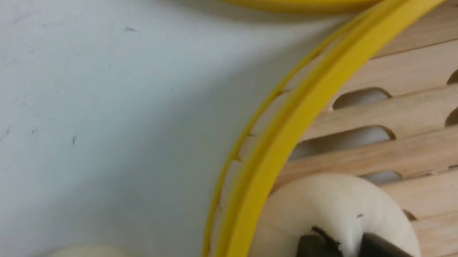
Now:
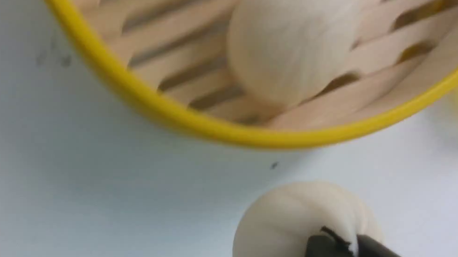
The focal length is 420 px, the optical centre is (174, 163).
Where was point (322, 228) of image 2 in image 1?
on the gripper
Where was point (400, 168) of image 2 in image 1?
out of view
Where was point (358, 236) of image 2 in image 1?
on the gripper
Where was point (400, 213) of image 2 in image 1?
out of view
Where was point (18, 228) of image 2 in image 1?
out of view
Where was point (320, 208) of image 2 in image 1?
moved
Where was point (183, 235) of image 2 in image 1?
out of view
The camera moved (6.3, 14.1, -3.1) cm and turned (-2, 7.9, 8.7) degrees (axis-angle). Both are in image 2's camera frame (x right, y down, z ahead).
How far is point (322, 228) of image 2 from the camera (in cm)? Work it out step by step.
Same point in image 1: it moves with the camera, so can't triangulate
Depth ≈ 11.8 cm
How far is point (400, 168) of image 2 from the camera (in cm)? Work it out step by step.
Same point in image 1: out of view, so can't triangulate
Depth ≈ 24.3 cm
